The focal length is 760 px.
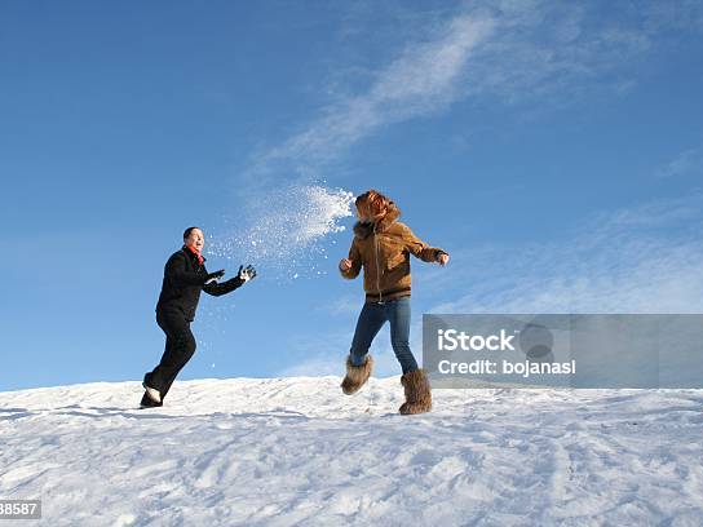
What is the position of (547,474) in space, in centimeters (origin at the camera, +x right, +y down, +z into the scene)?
(118, 128, 461)

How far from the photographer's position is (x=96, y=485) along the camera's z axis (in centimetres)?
507

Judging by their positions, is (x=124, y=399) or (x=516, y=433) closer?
(x=516, y=433)

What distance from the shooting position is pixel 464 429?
5926mm

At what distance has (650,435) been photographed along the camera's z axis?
17.8 ft

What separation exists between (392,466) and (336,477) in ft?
1.21

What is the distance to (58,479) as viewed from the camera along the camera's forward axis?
5.26 m

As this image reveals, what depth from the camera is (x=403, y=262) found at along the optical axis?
24.8ft

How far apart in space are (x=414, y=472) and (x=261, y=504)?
975 millimetres

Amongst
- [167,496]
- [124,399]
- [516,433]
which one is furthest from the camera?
[124,399]

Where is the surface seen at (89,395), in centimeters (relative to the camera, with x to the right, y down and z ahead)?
(-360, 182, 1050)

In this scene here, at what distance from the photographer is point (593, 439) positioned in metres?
5.29

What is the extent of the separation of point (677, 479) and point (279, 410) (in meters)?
4.73

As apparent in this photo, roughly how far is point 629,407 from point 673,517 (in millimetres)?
2962

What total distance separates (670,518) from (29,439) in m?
5.21

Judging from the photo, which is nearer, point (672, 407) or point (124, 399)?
point (672, 407)

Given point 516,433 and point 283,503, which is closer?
point 283,503

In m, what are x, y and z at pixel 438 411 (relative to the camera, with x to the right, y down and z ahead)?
(0.84, 1.43, 7.38)

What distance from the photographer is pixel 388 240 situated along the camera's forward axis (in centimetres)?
762

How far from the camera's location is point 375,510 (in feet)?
13.9

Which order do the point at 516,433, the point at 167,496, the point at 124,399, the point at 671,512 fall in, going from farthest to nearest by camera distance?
the point at 124,399
the point at 516,433
the point at 167,496
the point at 671,512

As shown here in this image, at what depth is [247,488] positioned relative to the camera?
479 centimetres

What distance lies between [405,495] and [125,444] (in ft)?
8.64
